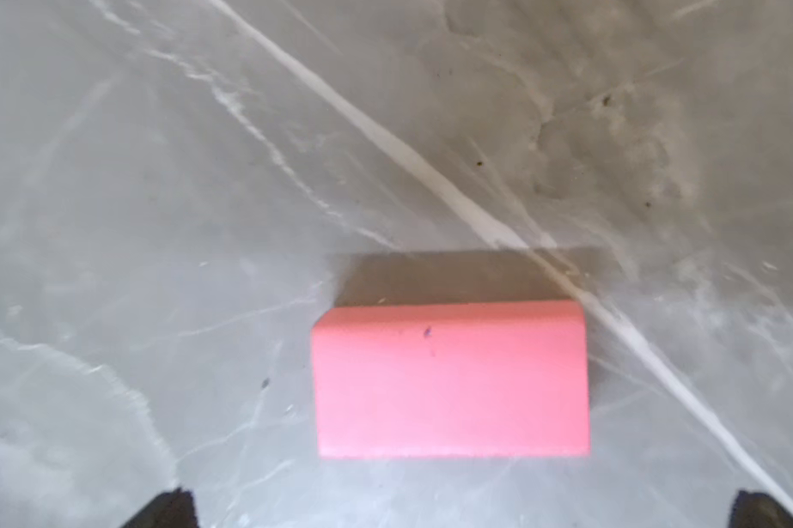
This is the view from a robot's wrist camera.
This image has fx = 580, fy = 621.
- i need the depth for the lone pink block
- Roughly 12.4 cm from the viewpoint.
- Please, the length of the lone pink block?
- Around 5.9 cm, longest side.
